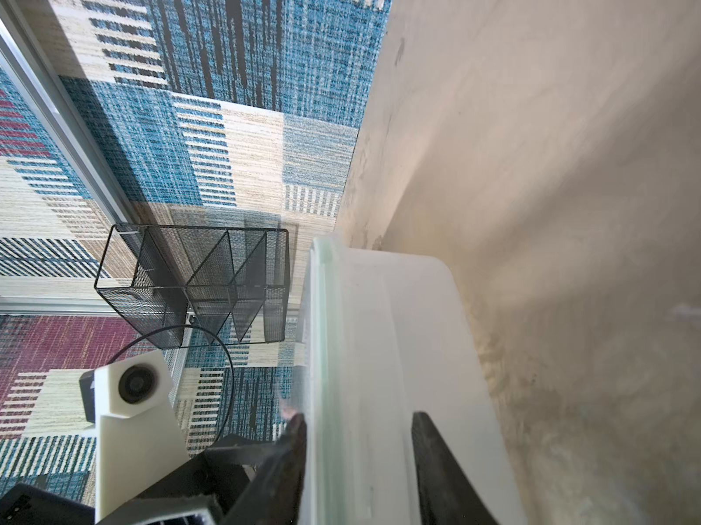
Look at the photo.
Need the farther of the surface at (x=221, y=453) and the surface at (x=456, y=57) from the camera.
the surface at (x=221, y=453)
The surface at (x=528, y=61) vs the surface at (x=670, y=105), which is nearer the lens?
the surface at (x=670, y=105)
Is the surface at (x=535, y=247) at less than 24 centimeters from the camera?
yep
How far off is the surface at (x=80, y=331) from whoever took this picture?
82.6 centimeters
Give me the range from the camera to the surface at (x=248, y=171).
51.0 centimeters
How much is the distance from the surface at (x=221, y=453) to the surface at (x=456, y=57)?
27.0 centimeters
